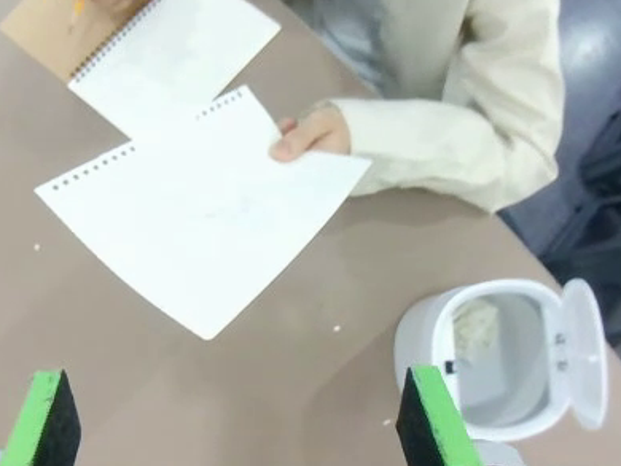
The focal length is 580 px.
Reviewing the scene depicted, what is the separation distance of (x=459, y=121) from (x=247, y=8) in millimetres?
278

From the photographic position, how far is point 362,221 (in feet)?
1.970

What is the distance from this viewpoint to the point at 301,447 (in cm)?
55.3

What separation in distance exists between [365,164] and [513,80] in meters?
0.201

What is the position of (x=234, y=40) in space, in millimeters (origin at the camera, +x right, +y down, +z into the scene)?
(-84, -217, 625)

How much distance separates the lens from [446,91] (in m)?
0.626

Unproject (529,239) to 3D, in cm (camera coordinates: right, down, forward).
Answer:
(61.9, 1.6, 156.2)

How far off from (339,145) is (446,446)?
422 millimetres

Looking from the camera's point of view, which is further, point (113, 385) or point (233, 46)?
point (233, 46)

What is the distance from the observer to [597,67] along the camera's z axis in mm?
1709

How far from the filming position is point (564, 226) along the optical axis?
1.579m

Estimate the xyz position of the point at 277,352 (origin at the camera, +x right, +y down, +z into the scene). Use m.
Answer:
(-0.032, 0.119, 0.568)

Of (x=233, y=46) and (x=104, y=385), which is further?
(x=233, y=46)

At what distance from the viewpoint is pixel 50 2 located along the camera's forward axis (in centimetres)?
61.4

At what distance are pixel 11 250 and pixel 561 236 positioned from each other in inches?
56.48

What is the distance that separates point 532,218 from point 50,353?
1379 millimetres

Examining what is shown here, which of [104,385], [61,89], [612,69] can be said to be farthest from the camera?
[612,69]

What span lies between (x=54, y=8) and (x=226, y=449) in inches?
21.23

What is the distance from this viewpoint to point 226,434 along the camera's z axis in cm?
54.9

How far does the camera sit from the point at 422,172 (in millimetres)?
541

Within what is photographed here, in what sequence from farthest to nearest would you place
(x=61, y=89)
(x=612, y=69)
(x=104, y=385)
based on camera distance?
1. (x=612, y=69)
2. (x=61, y=89)
3. (x=104, y=385)

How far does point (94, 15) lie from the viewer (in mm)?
616
